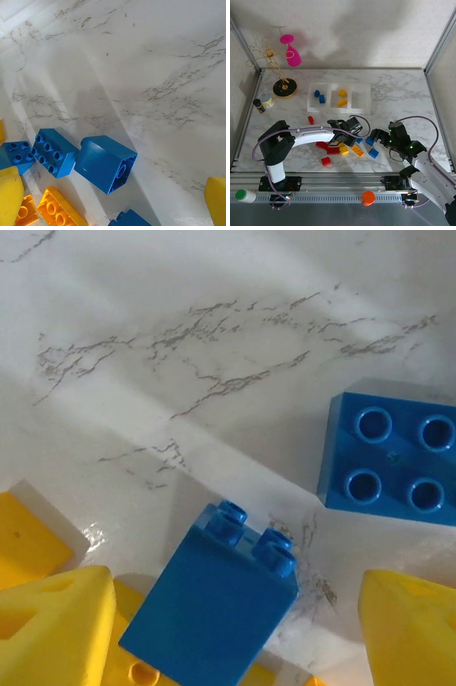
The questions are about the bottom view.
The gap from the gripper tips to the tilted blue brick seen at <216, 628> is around 0.5 inches.
